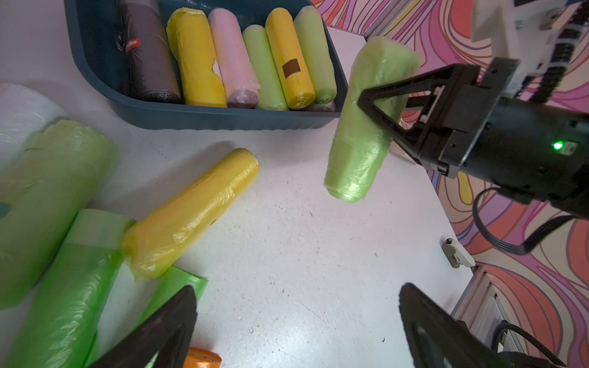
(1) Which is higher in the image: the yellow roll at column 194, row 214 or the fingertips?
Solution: The yellow roll at column 194, row 214.
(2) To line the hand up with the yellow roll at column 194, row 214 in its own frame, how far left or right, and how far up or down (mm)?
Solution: Left 100 mm; down 32 mm.
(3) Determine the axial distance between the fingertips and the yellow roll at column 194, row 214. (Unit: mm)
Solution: 106 mm.
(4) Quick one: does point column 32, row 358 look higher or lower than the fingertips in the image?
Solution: Lower.
